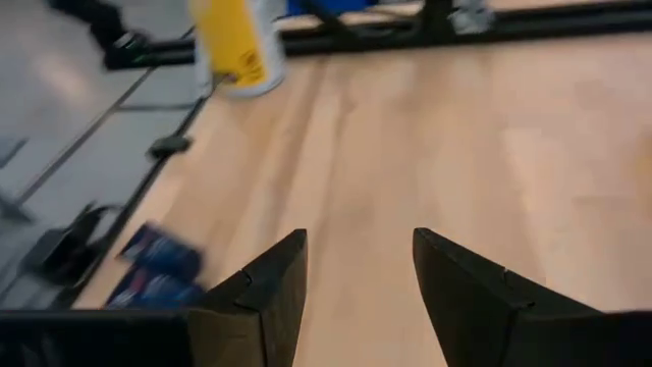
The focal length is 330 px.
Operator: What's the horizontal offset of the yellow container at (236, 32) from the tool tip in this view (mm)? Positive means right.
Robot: -133
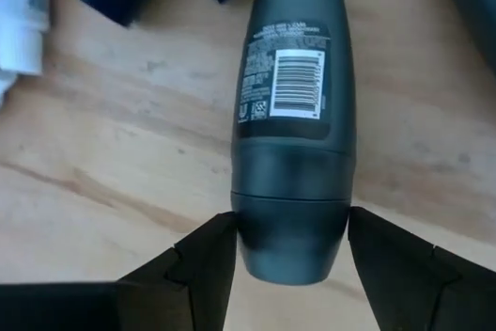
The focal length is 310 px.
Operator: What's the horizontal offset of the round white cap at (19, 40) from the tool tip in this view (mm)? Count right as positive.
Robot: -119
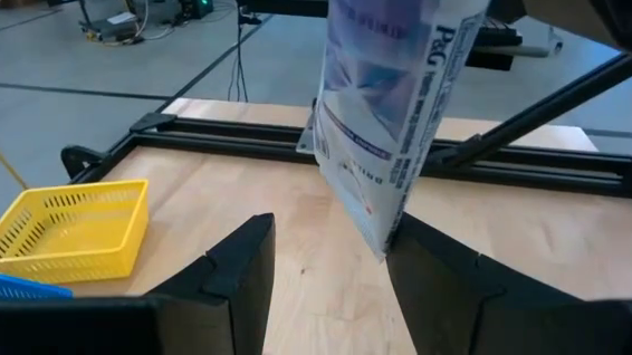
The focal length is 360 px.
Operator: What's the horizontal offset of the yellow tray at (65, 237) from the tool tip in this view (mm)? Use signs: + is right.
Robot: -289
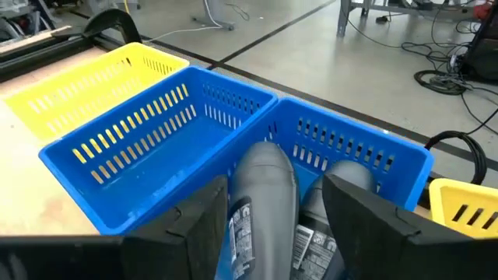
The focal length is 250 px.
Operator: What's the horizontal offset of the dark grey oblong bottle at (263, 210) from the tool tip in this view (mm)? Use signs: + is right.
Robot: -4
